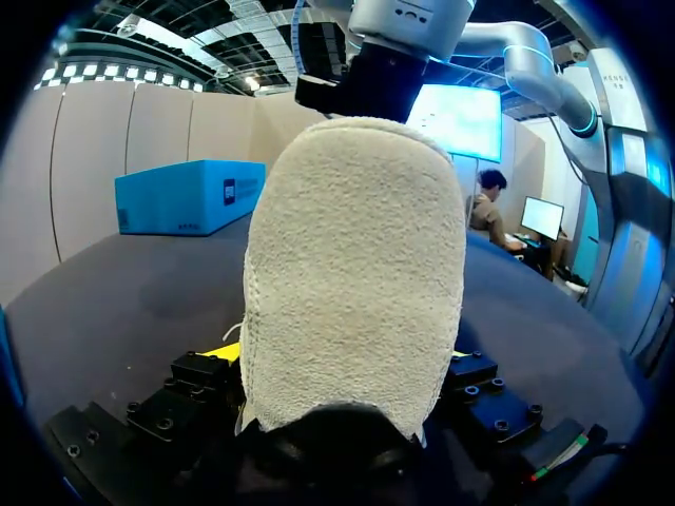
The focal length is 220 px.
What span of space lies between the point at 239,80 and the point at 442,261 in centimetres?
595.0

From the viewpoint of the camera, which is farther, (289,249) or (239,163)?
(239,163)

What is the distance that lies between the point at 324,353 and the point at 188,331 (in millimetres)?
150

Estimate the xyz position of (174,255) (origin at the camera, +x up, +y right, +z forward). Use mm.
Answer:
(4, -241, 272)

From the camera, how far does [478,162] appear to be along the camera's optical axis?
1.50 meters

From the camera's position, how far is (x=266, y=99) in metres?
2.11

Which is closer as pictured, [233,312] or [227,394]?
[227,394]

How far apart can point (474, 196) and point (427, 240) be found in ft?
6.54

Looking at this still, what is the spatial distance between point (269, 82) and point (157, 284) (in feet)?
18.48

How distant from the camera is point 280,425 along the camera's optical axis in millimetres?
49

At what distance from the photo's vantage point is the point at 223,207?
410 mm

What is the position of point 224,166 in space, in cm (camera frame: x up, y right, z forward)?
(18.7, -22.6, 38.5)

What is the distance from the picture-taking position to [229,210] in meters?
0.44

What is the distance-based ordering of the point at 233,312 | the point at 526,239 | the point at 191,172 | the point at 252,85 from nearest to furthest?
1. the point at 233,312
2. the point at 191,172
3. the point at 526,239
4. the point at 252,85

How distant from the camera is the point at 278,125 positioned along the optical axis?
2175 millimetres

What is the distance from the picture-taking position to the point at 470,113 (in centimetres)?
127.8

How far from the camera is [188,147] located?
1765 mm

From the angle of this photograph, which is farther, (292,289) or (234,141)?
(234,141)

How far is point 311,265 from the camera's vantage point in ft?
0.17

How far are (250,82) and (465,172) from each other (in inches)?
199.12

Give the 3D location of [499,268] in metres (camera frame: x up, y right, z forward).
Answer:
(-0.017, 0.287, 0.314)

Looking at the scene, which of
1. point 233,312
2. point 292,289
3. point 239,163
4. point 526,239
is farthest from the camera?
point 526,239

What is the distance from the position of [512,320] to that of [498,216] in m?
1.71
